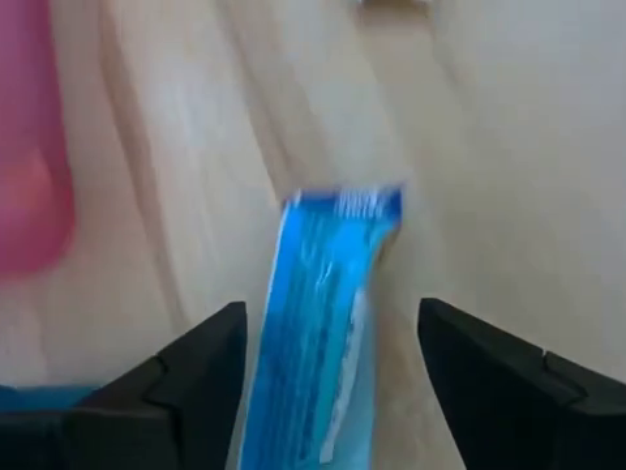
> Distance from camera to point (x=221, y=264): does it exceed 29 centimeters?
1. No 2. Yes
1
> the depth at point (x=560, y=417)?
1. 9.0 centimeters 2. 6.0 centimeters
2
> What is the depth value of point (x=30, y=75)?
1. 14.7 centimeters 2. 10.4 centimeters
1
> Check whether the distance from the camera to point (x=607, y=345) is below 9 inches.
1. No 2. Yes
2
